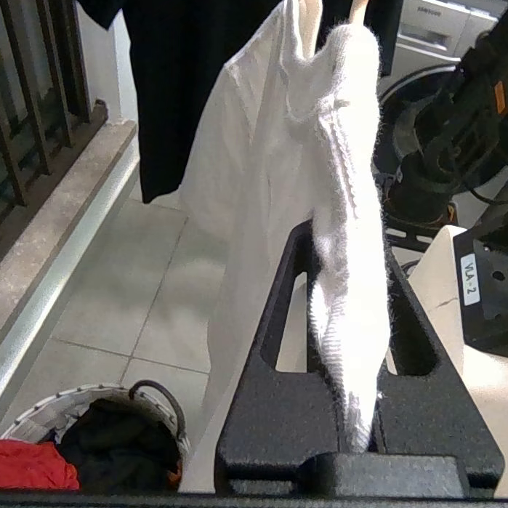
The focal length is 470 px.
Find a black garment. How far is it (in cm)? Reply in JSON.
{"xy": [118, 447], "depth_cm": 86.8}
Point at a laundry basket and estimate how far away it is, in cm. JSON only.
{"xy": [54, 414], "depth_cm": 89.1}
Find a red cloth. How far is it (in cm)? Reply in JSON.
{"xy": [11, 463], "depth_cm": 76.4}
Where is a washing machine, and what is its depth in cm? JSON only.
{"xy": [451, 14], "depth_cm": 123.4}
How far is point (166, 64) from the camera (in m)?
0.773
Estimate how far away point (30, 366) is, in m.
1.205
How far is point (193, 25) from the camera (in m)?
0.735
